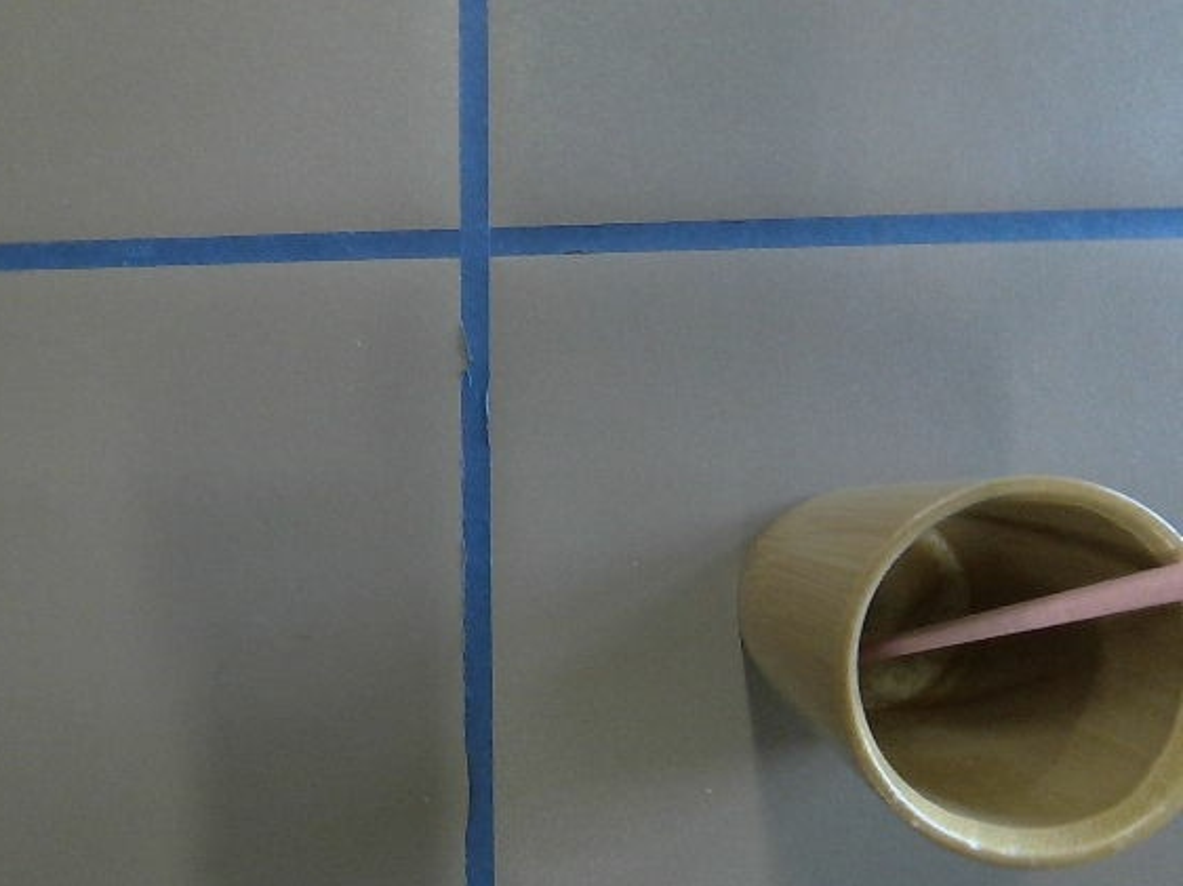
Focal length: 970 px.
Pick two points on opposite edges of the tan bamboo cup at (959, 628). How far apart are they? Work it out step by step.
True size ≈ 7.8 cm
Edges: (959, 487), (959, 853)
Apparent size = 853 - 487 = 366 px
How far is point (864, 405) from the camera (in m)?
0.336
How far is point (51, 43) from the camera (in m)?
0.352
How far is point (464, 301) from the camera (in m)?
0.344
